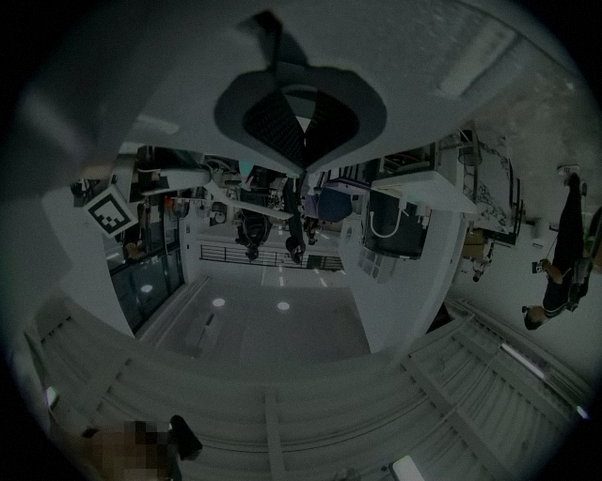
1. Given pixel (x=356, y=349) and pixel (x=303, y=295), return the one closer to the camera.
pixel (x=356, y=349)
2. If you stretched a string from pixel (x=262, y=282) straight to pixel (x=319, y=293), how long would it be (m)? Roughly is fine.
2.8
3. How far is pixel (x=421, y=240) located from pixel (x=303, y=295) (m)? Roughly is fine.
6.2
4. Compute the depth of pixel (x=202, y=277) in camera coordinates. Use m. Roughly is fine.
5.8
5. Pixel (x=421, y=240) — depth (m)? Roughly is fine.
1.2
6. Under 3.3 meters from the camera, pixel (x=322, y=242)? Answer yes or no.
no
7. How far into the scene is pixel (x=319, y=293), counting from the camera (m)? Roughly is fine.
6.8
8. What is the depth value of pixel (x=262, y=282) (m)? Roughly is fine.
6.7
